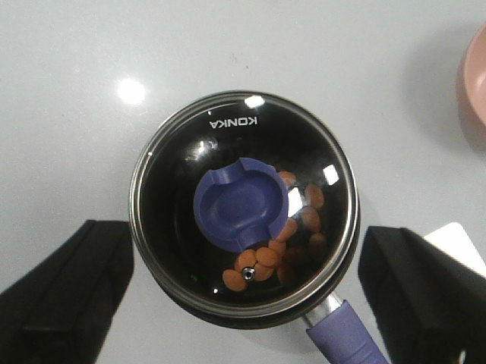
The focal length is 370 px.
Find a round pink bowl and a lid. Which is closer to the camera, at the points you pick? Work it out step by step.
Round pink bowl: at (469, 76), depth ≈ 32.3 cm
Lid: at (244, 196), depth ≈ 23.8 cm
Comparison: 23.8 < 32.3
Answer: lid
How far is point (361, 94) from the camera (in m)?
0.382
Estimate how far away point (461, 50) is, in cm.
38.0
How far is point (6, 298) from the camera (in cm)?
7.6
